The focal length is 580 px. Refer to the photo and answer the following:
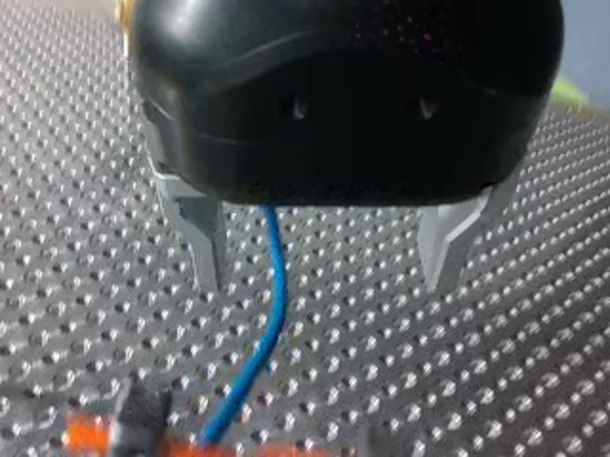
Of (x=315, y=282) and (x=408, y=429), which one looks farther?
(x=315, y=282)

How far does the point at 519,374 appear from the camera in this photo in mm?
320

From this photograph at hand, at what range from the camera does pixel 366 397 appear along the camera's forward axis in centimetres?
28.4

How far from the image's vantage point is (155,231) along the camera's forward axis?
0.351 meters

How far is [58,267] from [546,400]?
0.268m

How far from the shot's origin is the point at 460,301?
14.11 inches

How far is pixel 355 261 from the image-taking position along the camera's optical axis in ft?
1.208

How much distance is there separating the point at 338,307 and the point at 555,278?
165mm

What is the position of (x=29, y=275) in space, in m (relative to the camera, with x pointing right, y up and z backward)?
(-0.146, -0.025, -0.302)

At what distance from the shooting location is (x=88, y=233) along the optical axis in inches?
13.30

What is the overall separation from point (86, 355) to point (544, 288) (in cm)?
28.9

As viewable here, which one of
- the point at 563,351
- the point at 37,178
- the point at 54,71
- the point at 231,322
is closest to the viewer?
the point at 231,322

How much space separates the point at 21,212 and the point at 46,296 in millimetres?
73

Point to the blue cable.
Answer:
(275, 305)

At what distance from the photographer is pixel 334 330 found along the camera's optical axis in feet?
1.037

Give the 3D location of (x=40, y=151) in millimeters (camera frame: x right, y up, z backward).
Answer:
(-182, 53, -395)

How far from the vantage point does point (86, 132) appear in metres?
0.428

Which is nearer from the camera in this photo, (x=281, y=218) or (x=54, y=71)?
(x=281, y=218)
